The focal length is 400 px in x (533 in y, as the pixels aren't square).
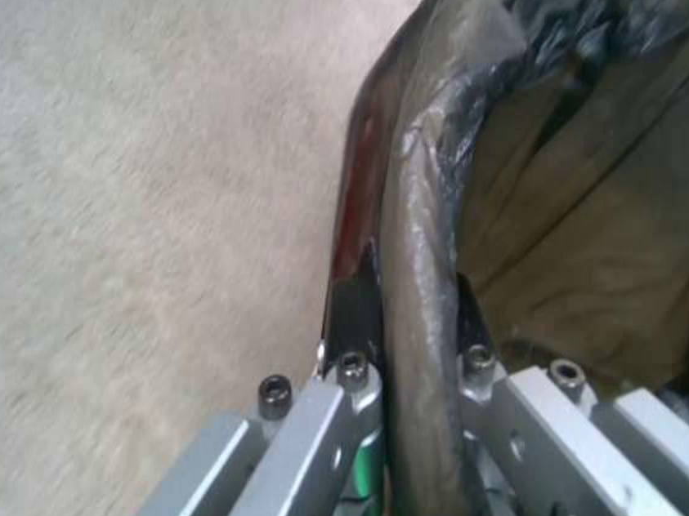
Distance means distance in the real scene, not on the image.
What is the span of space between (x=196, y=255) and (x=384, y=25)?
25.8 centimetres

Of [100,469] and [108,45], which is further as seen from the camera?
[108,45]

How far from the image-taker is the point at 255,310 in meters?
0.275

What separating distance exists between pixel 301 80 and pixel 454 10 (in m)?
0.223

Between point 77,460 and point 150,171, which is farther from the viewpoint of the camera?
point 150,171

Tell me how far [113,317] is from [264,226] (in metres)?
0.105

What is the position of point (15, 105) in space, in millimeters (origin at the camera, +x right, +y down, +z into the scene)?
(-196, -68, 242)

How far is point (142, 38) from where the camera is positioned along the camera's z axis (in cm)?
28.6

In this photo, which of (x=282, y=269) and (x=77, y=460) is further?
(x=282, y=269)

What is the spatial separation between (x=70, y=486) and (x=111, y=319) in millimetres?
68

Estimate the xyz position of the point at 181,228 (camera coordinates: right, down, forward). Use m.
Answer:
(-0.108, -0.015, 0.267)

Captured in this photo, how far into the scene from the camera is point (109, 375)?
9.04 inches

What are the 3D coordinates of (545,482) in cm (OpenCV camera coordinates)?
(4.0, 3.3, 7.7)

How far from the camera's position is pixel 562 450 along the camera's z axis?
0.071 meters

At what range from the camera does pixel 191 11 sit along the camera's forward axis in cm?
30.9

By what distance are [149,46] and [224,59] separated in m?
0.052

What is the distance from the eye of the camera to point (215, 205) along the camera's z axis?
11.04 inches

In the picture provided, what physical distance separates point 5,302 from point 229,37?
0.201m

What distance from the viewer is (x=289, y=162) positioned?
12.36 inches

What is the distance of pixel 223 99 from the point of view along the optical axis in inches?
11.92

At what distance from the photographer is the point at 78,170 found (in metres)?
0.248
